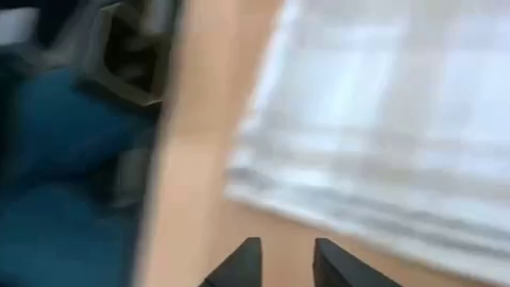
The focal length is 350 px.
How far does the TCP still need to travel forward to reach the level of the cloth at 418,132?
Approximately 40 mm.
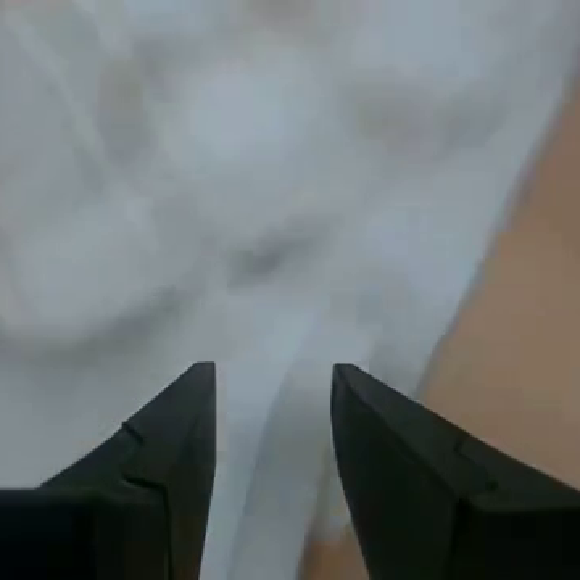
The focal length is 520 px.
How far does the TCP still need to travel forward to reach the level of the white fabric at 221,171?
Approximately 83 mm.
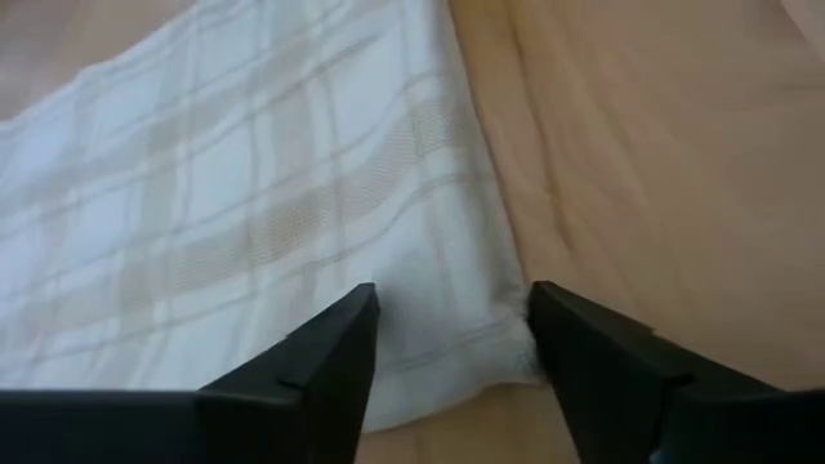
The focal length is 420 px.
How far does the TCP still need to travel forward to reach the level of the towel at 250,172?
Approximately 66 mm.
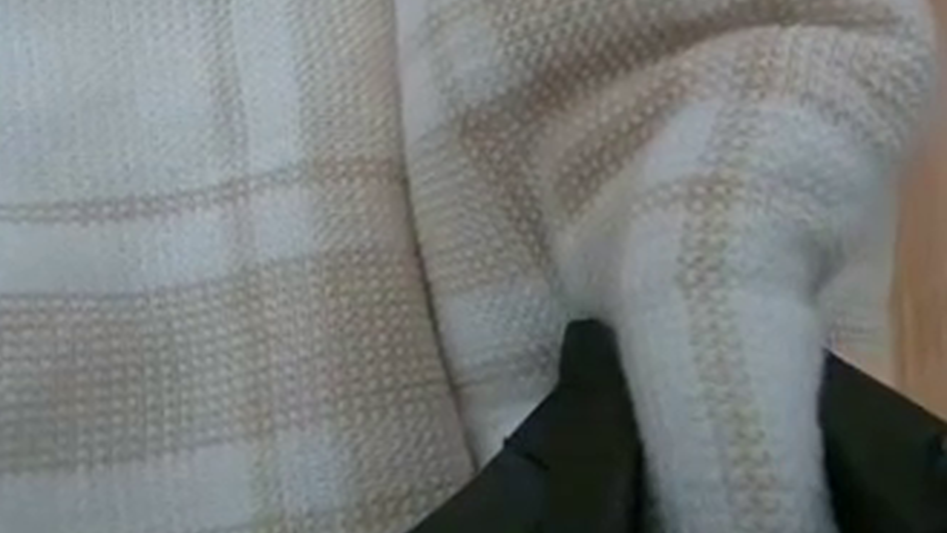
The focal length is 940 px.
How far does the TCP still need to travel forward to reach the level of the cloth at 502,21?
Approximately 11 mm.
